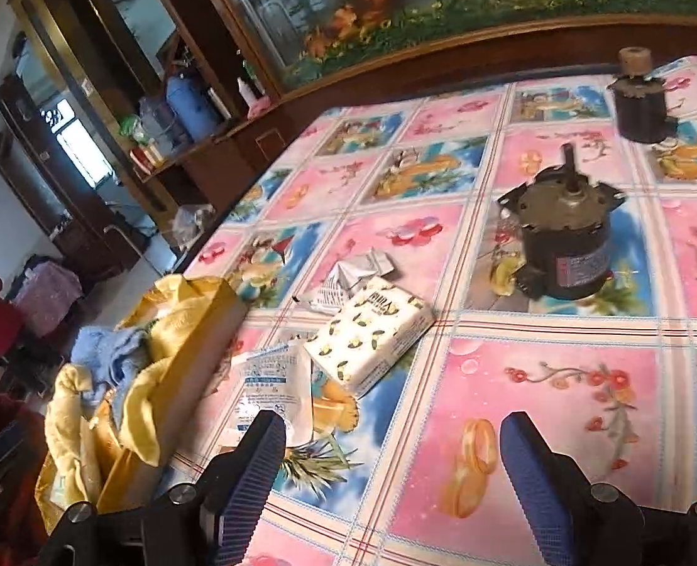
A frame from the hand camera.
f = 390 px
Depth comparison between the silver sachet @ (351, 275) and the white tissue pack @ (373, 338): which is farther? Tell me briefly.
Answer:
My answer is the silver sachet.
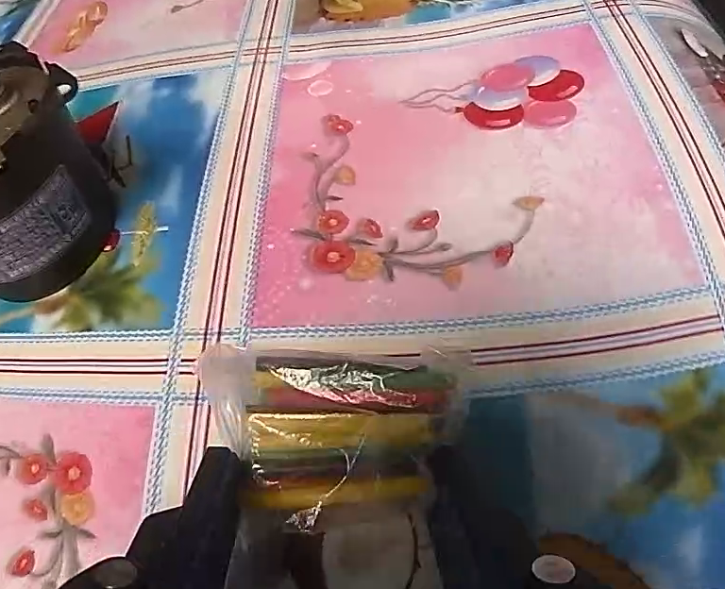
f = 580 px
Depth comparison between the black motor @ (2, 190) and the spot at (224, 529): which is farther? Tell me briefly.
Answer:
My answer is the black motor @ (2, 190).
